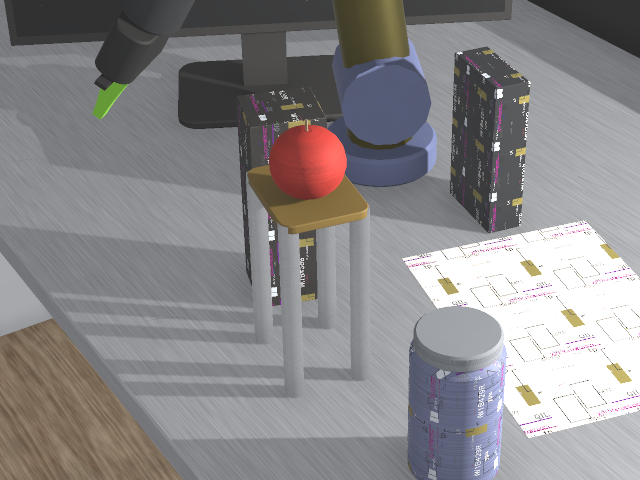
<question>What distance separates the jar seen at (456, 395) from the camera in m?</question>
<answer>1.1 metres.</answer>
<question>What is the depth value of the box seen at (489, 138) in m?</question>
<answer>1.4 metres.</answer>
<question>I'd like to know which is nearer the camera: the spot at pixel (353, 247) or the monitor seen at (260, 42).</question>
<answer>The spot at pixel (353, 247).</answer>
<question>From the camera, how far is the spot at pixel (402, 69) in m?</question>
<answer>1.5 metres.</answer>
